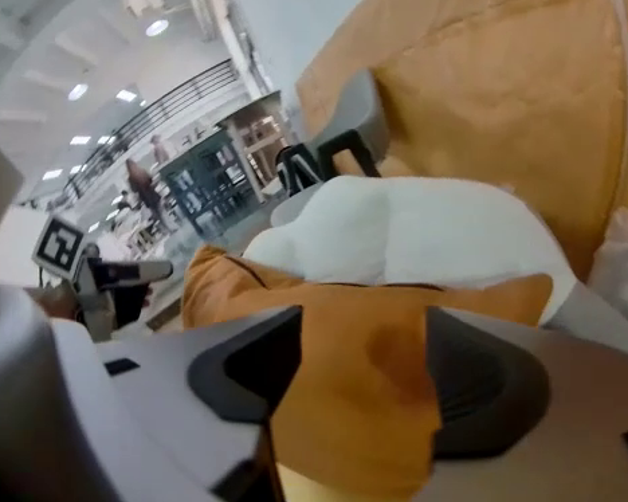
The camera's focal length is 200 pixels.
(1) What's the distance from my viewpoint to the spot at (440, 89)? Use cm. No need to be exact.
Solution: 34 cm or so.
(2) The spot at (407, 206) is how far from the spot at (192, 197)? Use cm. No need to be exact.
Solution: Around 222 cm.
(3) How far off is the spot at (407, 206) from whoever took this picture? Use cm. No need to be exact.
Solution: Its depth is about 23 cm.
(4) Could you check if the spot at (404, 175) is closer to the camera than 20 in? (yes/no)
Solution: no
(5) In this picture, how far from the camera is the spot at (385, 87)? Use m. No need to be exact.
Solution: The depth is 0.50 m.
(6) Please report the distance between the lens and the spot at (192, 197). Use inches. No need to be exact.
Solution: Roughly 76 in from the viewpoint.
